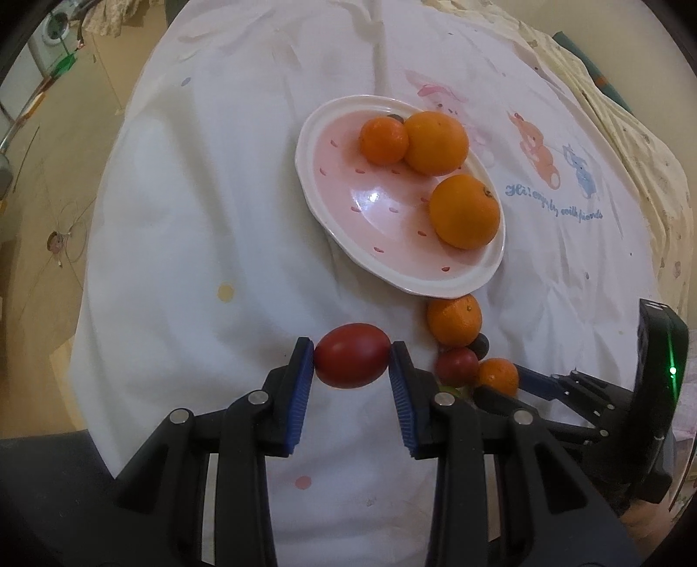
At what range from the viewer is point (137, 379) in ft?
0.36

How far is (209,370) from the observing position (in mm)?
128

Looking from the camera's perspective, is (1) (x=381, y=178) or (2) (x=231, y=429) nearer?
(2) (x=231, y=429)

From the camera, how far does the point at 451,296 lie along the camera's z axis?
0.17 m

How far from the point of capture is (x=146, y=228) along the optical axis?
133 millimetres

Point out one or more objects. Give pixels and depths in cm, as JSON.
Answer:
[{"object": "red plum", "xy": [352, 361], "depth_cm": 10.9}]

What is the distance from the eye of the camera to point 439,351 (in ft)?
0.62

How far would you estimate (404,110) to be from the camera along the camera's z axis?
0.23 metres

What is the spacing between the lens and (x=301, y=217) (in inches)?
6.78

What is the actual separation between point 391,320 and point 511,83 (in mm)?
519

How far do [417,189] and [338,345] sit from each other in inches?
6.83

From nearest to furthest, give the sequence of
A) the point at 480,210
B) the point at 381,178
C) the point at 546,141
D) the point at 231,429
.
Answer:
the point at 231,429, the point at 480,210, the point at 381,178, the point at 546,141

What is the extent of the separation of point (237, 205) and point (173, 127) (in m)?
0.10

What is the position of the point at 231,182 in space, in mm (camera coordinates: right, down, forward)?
(-76, -62, 152)

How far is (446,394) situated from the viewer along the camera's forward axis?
0.255ft

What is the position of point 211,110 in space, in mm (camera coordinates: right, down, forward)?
(-104, -127, 152)

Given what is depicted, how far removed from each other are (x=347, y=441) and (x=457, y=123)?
27.0 cm

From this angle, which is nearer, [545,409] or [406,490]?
[406,490]
